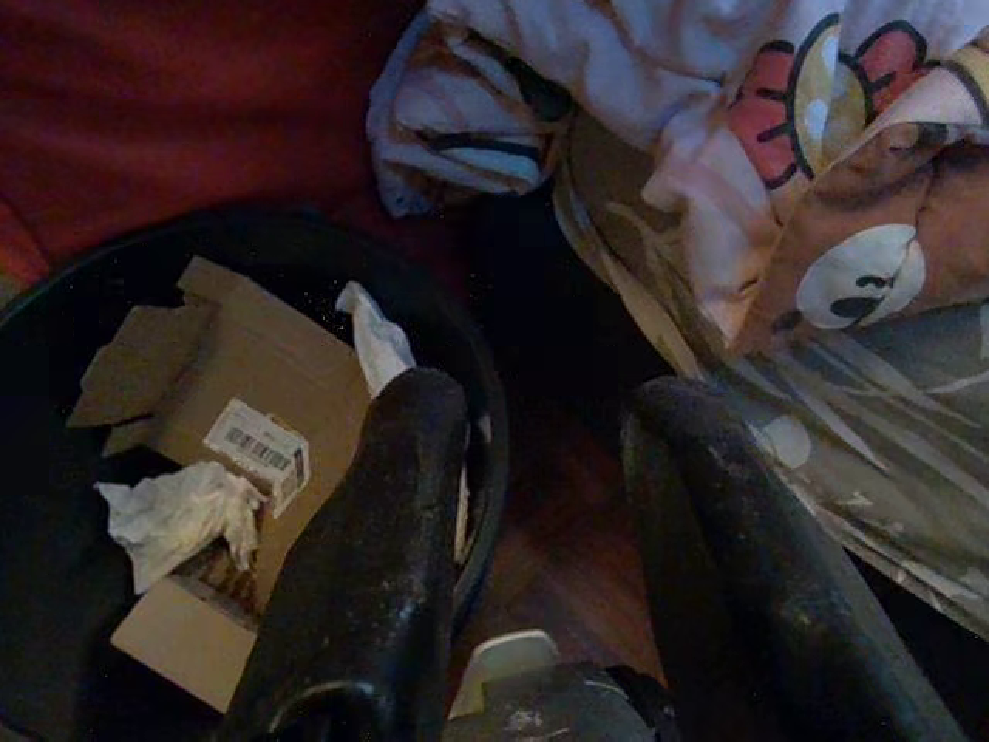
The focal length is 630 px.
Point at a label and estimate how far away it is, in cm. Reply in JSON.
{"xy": [266, 449], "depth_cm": 42.0}
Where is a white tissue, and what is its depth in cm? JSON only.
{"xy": [163, 518], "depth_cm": 40.4}
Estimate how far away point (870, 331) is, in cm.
27.3
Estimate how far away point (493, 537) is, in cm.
27.9
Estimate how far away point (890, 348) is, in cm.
27.3
